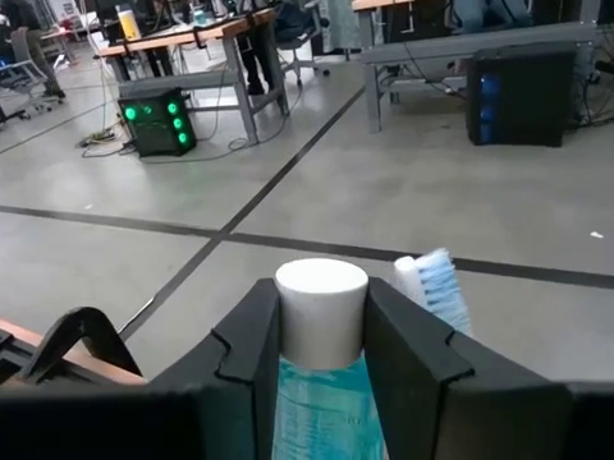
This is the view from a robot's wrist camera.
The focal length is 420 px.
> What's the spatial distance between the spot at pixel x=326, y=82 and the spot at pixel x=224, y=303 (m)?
3.12m.
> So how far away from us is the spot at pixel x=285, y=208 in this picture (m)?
2.24m.
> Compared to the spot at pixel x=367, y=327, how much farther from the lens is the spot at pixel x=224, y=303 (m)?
1.59m.
